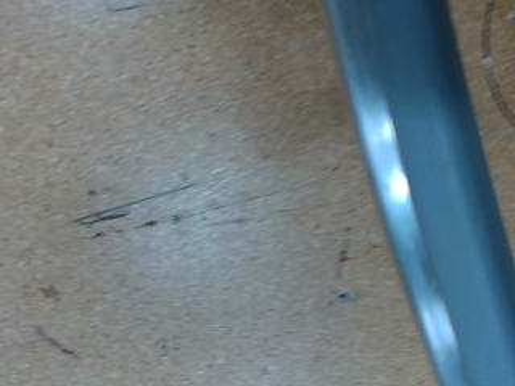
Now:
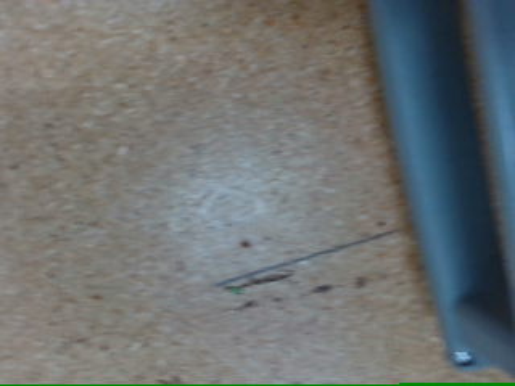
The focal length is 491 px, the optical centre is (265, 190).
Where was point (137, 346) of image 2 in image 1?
[22, 264]
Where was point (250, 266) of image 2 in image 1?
[97, 208]
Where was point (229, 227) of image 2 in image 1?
[79, 181]
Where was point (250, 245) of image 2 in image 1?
[96, 193]
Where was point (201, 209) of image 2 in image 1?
[59, 169]
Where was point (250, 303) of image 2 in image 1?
[99, 233]
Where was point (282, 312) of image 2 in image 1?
[122, 240]
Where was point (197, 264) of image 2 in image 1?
[59, 207]
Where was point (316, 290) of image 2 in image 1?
[145, 224]
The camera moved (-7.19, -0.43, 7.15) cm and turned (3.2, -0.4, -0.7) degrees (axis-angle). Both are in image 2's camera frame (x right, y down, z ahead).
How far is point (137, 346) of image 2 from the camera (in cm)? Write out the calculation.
Match in image 1: (22, 264)
Lens distortion: small
Corrected for the turn = (22, 264) rotated by (-3.2, 0.4, 0.7) degrees = (23, 289)
Shift in x = 23 - 137 = -114 px
Pixels from centre = 23 - 265 = -242 px
Depth = (focal length * move right - pixels from centre * move ahead) / shift = (491 * (-7.19) - (-242) * 7.15) / (-114) = (-3530.29 - (-1730.3)) / (-114) = -1799.99 / (-114) = 15.8 cm
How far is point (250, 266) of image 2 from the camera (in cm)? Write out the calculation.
Match in image 1: (97, 208)
Lens distortion: small
Corrected for the turn = (97, 208) rotated by (-3.2, 0.4, 0.7) degrees = (100, 233)
Shift in x = 100 - 250 = -150 px
Pixels from centre = 100 - 265 = -165 px
Depth = (focal length * move right - pixels from centre * move ahead) / shift = (491 * (-7.19) - (-165) * 7.15) / (-150) = (-3530.29 - (-1179.75)) / (-150) = -2350.54 / (-150) = 15.7 cm
